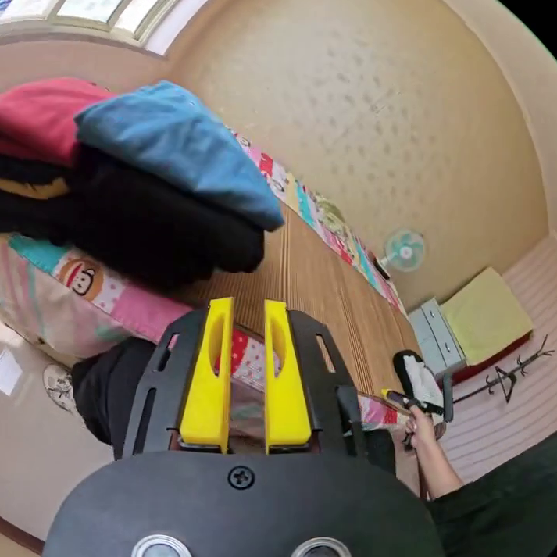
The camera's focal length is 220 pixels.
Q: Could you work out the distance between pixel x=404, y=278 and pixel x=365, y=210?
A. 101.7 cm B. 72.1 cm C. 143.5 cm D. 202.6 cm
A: A
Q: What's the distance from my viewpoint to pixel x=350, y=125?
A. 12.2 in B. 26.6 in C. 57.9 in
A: C
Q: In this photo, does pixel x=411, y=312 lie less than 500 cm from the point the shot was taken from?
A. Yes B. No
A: A
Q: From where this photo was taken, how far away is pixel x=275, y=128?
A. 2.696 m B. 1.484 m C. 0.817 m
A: B
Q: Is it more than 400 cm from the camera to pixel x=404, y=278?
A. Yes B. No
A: B
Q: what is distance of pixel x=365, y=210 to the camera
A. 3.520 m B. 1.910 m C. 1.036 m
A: B
